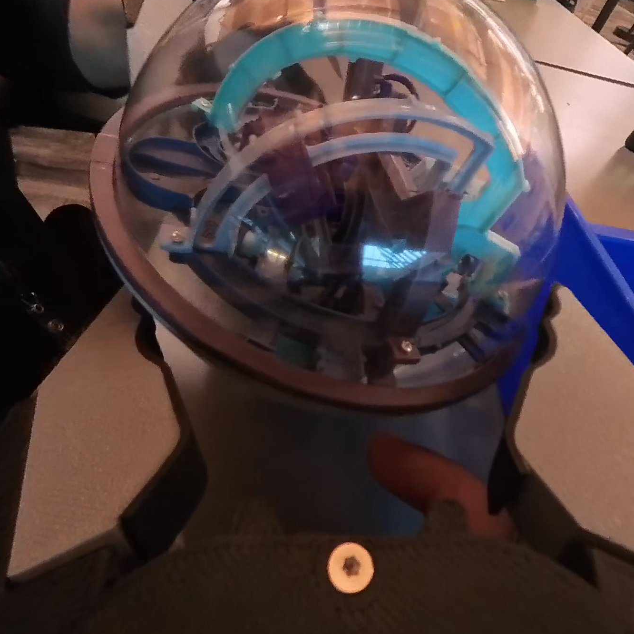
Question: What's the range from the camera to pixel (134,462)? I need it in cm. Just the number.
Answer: 7.1

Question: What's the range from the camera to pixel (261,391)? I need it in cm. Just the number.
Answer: 10.3

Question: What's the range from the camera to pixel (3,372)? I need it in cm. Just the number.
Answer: 27.2

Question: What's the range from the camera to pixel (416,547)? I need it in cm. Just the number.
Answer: 5.2

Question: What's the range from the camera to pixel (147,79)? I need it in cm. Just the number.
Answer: 10.4

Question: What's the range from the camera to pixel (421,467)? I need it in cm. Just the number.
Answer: 13.0

